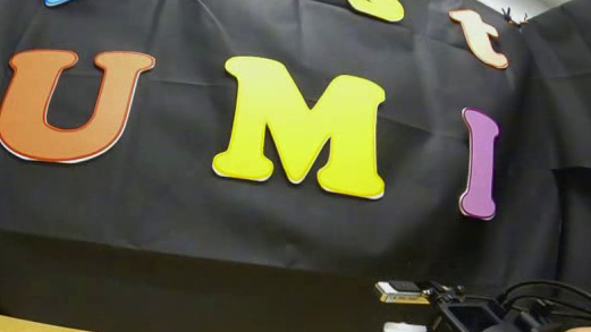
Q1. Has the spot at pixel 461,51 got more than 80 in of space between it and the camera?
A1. no

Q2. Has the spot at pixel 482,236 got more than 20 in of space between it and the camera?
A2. yes

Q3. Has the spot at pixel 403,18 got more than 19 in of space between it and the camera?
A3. yes

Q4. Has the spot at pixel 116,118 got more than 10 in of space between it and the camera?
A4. yes

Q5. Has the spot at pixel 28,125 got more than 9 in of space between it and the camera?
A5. yes

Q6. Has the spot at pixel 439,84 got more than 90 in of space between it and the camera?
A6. no

